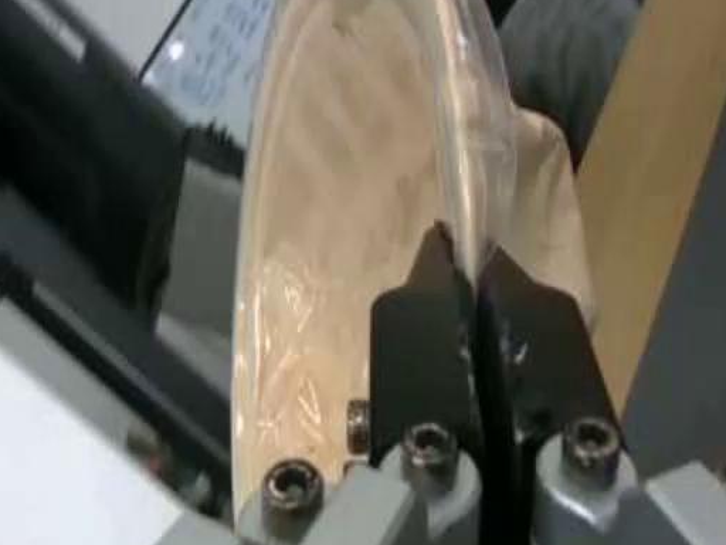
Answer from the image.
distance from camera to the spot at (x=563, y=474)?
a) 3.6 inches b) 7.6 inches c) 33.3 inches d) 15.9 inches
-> a)
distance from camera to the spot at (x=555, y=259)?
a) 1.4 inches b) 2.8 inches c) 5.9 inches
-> c)
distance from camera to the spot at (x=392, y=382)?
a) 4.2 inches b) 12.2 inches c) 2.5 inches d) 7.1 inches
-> a)
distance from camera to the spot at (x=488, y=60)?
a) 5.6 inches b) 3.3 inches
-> a)
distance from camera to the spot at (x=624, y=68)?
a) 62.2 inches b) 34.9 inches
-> b)
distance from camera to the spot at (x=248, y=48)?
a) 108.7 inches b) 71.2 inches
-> a)
